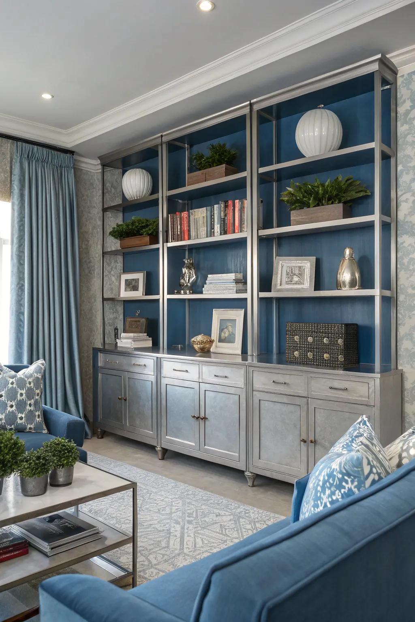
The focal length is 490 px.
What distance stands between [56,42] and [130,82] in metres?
0.67

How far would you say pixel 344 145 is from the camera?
335cm

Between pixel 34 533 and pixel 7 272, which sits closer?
pixel 34 533

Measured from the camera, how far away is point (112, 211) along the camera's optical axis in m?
5.03

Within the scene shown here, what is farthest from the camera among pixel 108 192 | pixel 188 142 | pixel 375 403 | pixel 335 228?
pixel 108 192

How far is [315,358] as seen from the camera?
10.2 feet

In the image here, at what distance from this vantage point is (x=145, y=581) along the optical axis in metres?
2.09

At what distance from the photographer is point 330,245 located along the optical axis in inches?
135

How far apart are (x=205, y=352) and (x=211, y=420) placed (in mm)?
594

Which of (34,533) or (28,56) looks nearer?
(34,533)

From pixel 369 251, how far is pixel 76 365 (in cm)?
291

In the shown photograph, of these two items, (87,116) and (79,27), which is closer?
(79,27)

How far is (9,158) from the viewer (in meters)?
4.37

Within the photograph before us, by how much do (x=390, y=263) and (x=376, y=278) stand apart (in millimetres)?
302

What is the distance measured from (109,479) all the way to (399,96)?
281 centimetres

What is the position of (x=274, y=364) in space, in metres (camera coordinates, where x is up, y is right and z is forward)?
(-0.35, 0.44, 3.19)

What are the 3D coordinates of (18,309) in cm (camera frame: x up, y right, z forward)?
(2, -168, 432)

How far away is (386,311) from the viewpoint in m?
3.08

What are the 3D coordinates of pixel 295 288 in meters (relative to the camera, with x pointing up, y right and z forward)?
(0.16, 0.62, 3.40)

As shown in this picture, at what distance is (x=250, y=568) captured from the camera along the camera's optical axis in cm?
74

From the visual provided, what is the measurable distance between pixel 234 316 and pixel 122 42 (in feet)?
6.81

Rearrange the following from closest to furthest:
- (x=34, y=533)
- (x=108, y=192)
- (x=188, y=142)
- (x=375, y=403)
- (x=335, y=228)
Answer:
(x=34, y=533) → (x=375, y=403) → (x=335, y=228) → (x=188, y=142) → (x=108, y=192)

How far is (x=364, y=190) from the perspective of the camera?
10.1 feet
